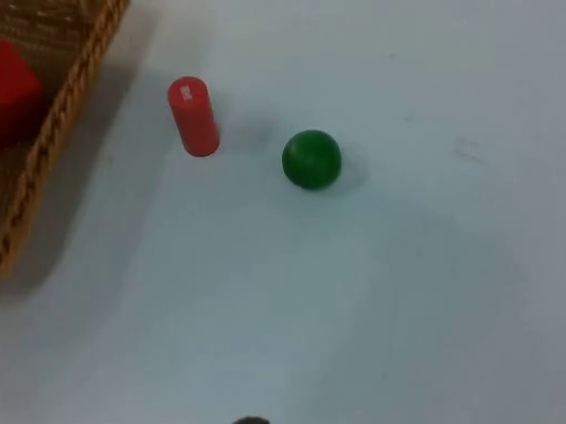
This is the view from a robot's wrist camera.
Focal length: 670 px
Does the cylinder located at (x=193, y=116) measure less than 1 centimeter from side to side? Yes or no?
No
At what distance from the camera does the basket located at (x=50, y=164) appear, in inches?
18.4 inches
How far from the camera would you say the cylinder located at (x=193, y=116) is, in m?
0.492 meters
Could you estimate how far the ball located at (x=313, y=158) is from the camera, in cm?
49.1 centimeters
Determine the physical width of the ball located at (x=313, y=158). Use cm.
4.4 centimeters
